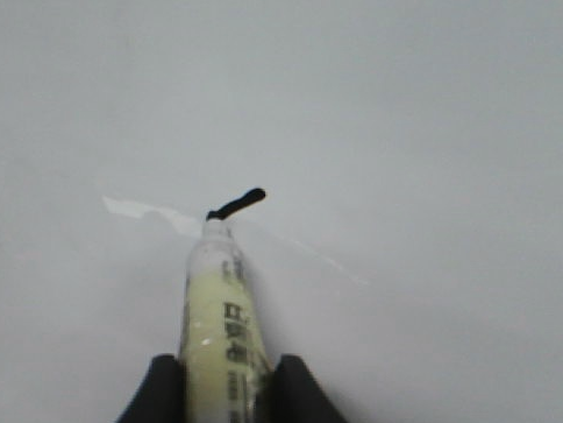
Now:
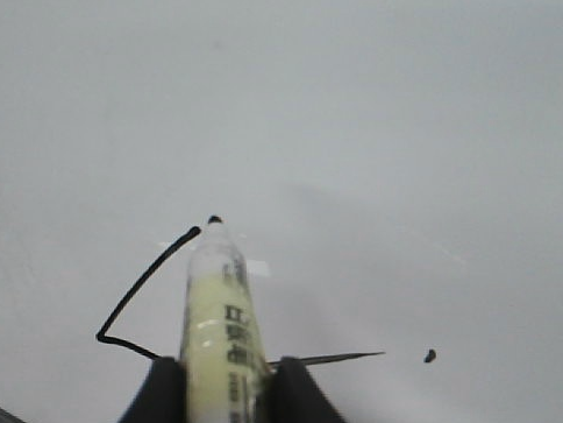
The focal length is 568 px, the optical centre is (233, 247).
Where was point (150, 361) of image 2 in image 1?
hidden
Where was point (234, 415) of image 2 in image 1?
moved
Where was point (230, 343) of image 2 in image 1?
moved
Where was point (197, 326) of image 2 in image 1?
moved
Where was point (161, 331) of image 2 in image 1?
hidden
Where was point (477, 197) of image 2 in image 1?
out of view
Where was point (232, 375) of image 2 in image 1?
moved
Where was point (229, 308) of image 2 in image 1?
moved
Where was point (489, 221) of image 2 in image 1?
out of view
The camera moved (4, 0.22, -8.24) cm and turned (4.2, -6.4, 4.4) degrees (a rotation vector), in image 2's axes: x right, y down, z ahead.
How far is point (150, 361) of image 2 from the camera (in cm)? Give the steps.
In image 1: hidden, so can't triangulate
Estimated depth: about 26.4 cm
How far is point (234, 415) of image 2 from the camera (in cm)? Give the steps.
In image 1: it moved, so can't triangulate
Estimated depth: about 9.4 cm
